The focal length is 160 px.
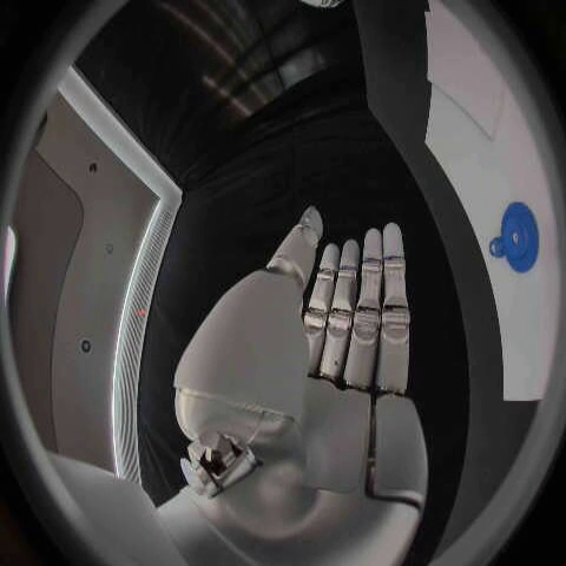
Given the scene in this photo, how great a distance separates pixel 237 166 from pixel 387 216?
1.148 meters

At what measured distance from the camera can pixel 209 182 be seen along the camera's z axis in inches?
51.32

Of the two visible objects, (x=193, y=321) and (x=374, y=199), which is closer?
(x=374, y=199)

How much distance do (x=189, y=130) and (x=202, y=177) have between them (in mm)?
456

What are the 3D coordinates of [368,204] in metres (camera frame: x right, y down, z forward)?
(0.379, -0.286, 0.629)

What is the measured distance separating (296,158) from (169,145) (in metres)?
1.289

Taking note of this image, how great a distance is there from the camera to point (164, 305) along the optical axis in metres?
1.067

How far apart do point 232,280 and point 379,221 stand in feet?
2.424

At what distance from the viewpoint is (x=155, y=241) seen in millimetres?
1249

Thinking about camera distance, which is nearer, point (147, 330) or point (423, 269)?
point (423, 269)

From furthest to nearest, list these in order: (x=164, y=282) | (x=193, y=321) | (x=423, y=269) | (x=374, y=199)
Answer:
(x=164, y=282)
(x=193, y=321)
(x=374, y=199)
(x=423, y=269)

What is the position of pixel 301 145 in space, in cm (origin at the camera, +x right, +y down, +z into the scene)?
(11.4, -74.6, 92.2)

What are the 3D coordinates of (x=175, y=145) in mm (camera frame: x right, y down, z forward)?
(-1053, -1067, 1106)

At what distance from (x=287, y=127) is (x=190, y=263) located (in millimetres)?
1117

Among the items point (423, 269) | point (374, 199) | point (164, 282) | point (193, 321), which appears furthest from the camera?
point (164, 282)

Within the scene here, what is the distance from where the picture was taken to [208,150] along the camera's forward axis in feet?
3.976

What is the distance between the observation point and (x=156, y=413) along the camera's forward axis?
804 mm

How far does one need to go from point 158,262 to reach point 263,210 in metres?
1.202

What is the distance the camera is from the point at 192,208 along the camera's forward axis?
1294mm

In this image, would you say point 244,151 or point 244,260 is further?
point 244,151

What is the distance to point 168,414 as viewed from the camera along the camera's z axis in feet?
2.494

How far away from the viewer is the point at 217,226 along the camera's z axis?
102.0cm

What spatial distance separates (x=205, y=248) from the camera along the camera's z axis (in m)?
1.009
